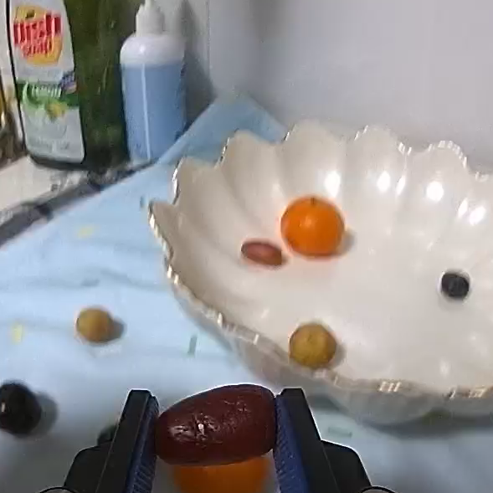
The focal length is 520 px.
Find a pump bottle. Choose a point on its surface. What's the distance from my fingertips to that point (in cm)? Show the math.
Where the fingertips would meet: at (219, 406), depth ≈ 12.9 cm
Pump bottle: at (154, 87), depth ≈ 44.8 cm
Forward = object depth - fingertip depth = 44.8 - 12.9 = 31.9 cm
Right of the fingertips ≈ -5.7 cm
Down from the fingertips ≈ -19.7 cm
Total distance = sqrt(forward^2 + right^2 + down^2) = sqrt(31.9^2 + (-5.7)^2 + (-19.7)^2) = 37.9 cm
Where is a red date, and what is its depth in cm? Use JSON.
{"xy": [215, 425], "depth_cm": 11.4}
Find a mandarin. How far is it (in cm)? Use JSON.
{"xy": [311, 226], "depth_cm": 35.7}
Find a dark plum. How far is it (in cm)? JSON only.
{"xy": [16, 407], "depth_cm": 24.7}
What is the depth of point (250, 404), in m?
0.117
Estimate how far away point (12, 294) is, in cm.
34.2
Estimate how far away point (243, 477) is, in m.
0.209
